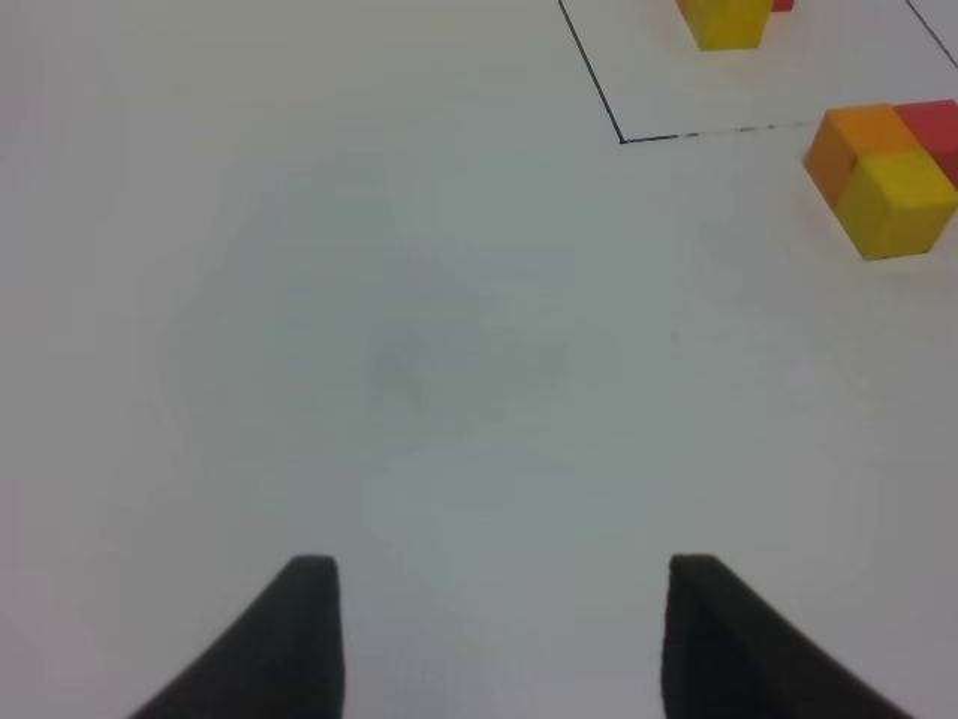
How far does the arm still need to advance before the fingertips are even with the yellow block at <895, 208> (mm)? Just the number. 362
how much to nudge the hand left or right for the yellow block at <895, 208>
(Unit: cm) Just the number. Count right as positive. +20.9
